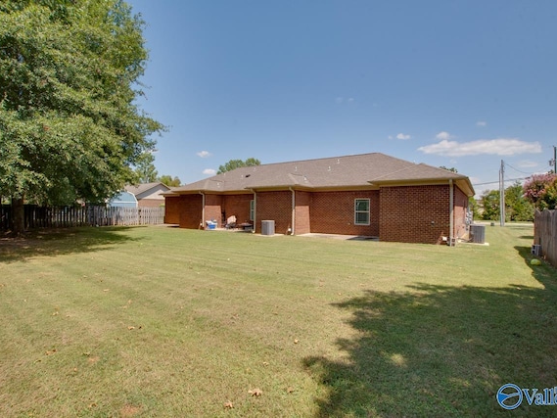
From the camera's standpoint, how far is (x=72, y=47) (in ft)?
33.3

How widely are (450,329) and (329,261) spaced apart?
506 cm

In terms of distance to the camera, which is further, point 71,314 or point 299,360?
point 71,314

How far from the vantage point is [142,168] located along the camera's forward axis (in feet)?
54.0

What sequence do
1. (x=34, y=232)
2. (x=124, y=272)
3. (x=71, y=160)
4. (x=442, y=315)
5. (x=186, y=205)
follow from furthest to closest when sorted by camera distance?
(x=186, y=205), (x=34, y=232), (x=71, y=160), (x=124, y=272), (x=442, y=315)

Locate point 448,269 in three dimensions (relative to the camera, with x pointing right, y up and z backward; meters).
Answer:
(4.70, -1.68, -8.06)

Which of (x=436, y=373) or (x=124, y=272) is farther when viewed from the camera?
(x=124, y=272)

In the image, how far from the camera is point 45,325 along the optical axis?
419 cm

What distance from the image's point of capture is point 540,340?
12.3ft

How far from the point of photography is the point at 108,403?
255 centimetres

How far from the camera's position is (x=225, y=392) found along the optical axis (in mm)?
2697

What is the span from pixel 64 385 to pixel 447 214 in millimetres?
14275

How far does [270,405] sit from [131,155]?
15.4m

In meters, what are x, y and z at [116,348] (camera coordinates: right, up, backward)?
(-1.96, -1.68, -3.54)

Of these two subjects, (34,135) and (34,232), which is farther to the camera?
(34,232)

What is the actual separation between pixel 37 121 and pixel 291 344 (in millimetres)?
9497

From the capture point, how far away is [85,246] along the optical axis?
12370 millimetres

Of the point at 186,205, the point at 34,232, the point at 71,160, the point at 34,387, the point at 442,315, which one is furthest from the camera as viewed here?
the point at 186,205

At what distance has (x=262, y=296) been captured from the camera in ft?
18.2

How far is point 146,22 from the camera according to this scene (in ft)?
53.2

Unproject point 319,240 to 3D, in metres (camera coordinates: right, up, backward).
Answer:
(2.14, -1.64, -15.18)

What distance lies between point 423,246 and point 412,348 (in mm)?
10641

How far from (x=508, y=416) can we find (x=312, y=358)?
175cm
